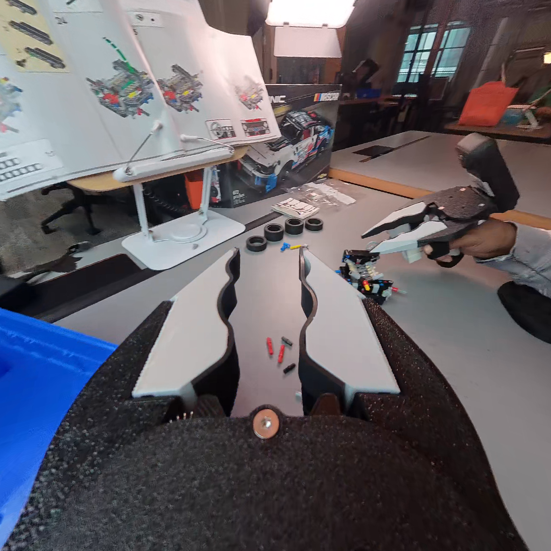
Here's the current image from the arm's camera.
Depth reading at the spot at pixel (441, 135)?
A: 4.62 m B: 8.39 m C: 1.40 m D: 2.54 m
C

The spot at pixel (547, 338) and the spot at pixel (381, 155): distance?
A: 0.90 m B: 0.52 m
A

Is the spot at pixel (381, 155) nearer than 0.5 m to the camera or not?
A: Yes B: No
B

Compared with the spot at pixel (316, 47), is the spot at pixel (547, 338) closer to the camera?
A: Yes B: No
A

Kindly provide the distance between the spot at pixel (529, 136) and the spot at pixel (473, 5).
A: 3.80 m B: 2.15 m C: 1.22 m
A

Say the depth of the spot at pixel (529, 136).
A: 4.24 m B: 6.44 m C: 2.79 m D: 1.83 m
D

